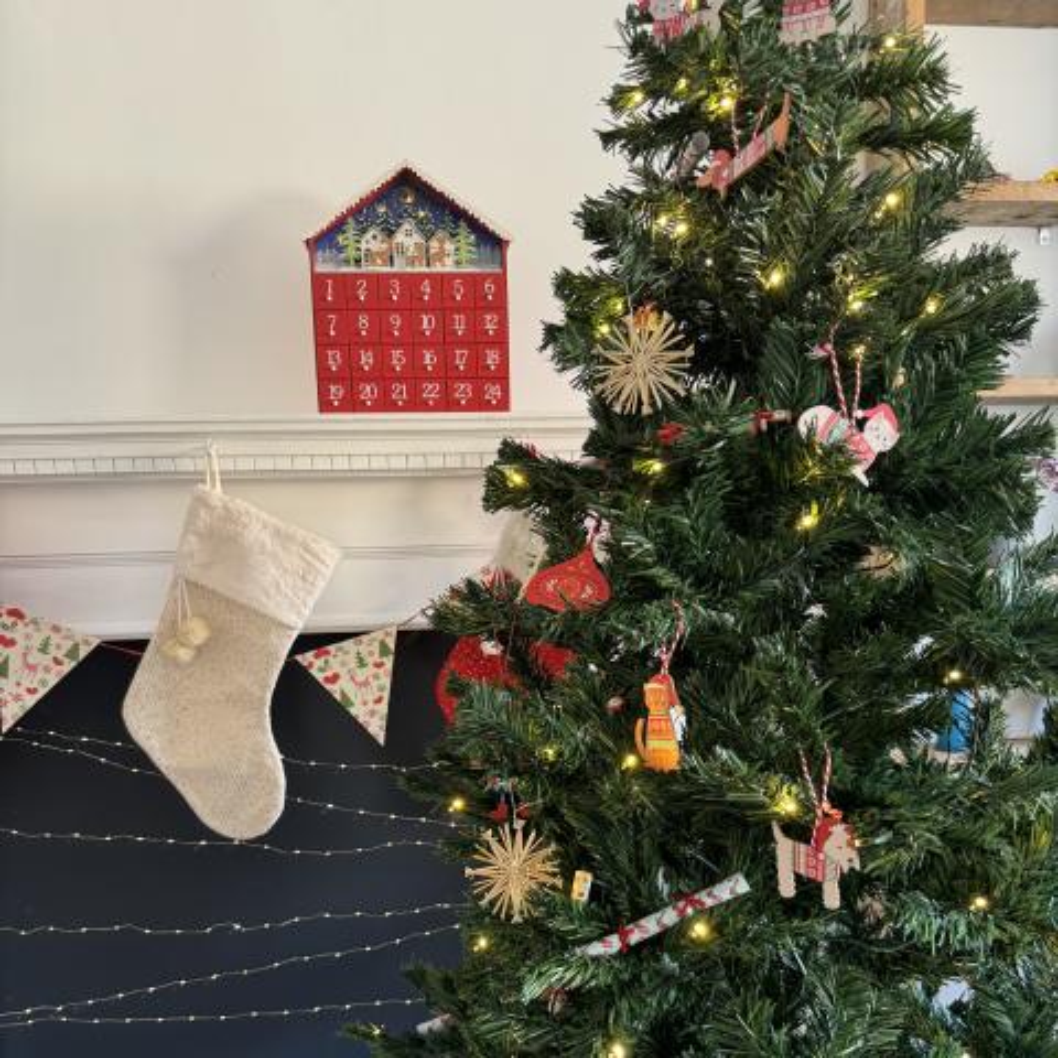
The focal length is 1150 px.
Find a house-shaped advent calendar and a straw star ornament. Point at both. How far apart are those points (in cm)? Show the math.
House-shaped advent calendar: at (411, 305), depth ≈ 159.9 cm
Straw star ornament: at (644, 362), depth ≈ 114.5 cm
Gap across the image ≈ 31.5 cm
Depth gap = 159.9 - 114.5 = 45.4 cm
Distance = √(gap across the image² + depth gap²) = √(31.5² + 45.4²) = 55.3 cm
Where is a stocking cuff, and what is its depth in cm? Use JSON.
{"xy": [254, 556], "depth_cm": 152.9}
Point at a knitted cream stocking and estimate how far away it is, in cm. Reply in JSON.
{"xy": [228, 657], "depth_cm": 157.1}
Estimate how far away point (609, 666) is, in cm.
119.6
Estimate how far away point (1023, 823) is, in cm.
110.6
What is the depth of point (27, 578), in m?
1.620
